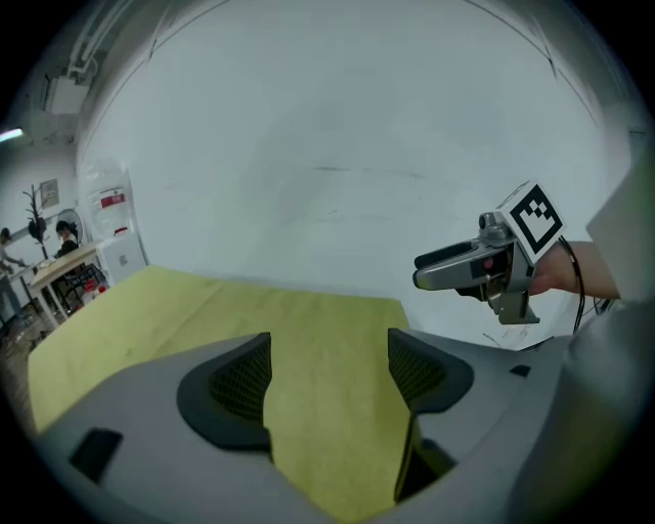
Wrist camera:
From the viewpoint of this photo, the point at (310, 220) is 49.3cm away.
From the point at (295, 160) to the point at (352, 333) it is 49.4cm.
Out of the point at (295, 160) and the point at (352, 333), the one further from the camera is the point at (295, 160).
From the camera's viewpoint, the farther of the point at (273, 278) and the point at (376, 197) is the point at (273, 278).
